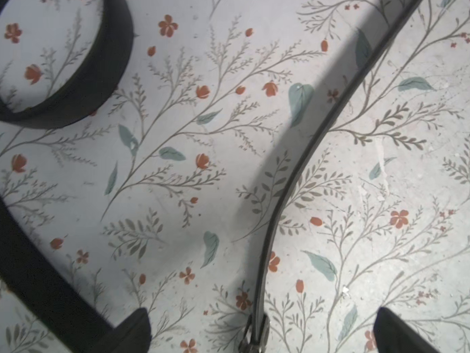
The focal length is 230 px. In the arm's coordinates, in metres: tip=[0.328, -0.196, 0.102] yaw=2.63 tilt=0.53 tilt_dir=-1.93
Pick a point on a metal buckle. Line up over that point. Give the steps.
Metal buckle: pixel (250, 352)
Where the gripper would land: (270, 264)
Gap right in the image ≈ -0.014 m
Gap up in the image ≈ -0.055 m
Image right, in the arm's axes = (cos(yaw), sin(yaw)) = (cos(2.63), sin(2.63)) = (-0.872, 0.490)
Image up, in the arm's axes = (-sin(yaw), cos(yaw)) = (-0.490, -0.872)
Move = gap right × image right + gap up × image up = -0.014 × (-0.872, 0.490) + (-0.055) × (-0.490, -0.872) = (0.039, 0.041) m
Target = tip + move = (0.328, -0.196) + (0.039, 0.041) = (0.367, -0.155) m
Length of the move = √(0.039² + 0.041²) = 0.057 m
Lined up to begin with (within 0.02 m)? 0.057 ≥ 0.02, so no
